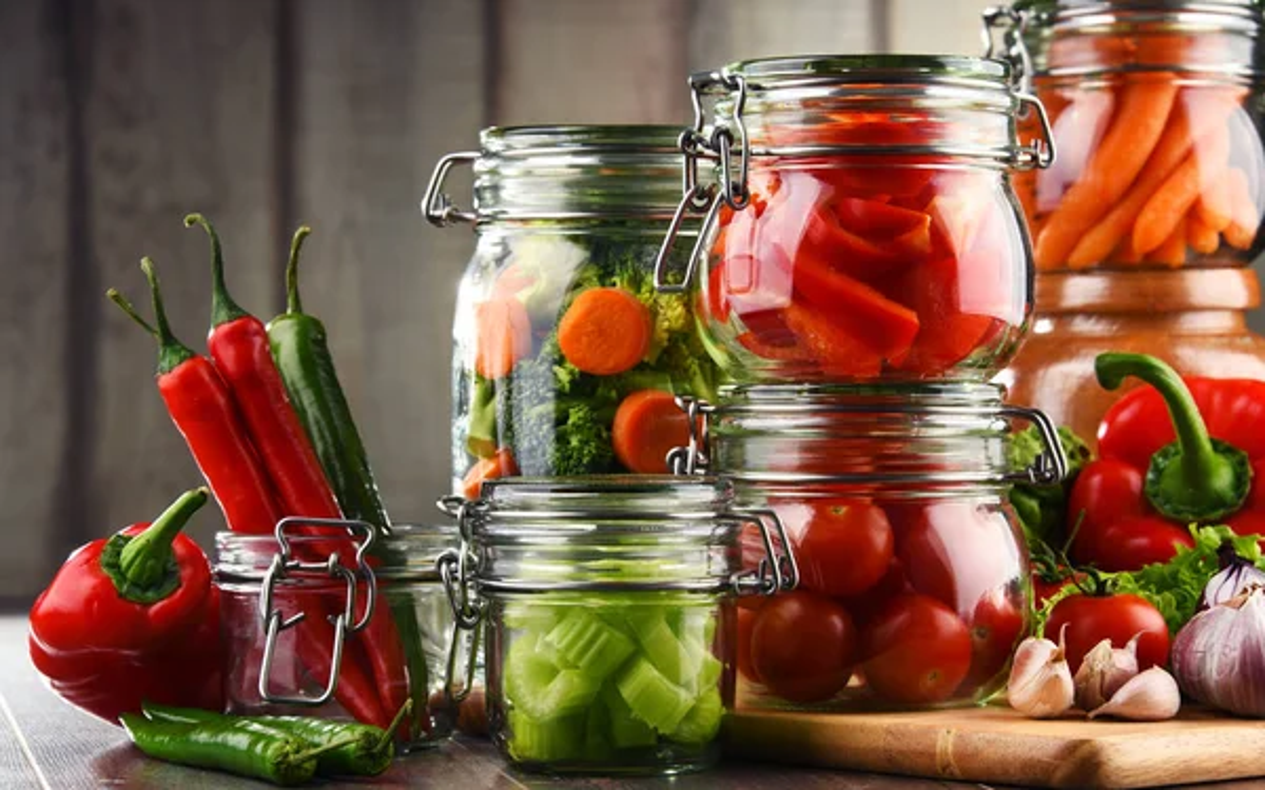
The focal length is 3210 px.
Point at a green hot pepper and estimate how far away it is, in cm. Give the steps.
Pixel: (340, 449)
Edge pixels: (294, 239), (429, 727)
Apparent size = √((429 − 294)² + (727 − 239)²) = 506 px
Real size ≈ 16.6 cm
Distance = focal length × real size / apparent size = 3210 × 16.6 / 506 = 105.3 cm
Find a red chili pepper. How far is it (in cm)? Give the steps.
Pixel: (292, 477)
Edge pixels: (190, 215), (388, 721)
Apparent size = √((388 − 190)² + (721 − 215)²) = 543 px
Real size ≈ 17.4 cm
Distance = focal length × real size / apparent size = 3210 × 17.4 / 543 = 102.9 cm
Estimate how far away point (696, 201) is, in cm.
103.7
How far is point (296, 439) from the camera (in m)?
1.03
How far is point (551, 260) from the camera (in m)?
1.06
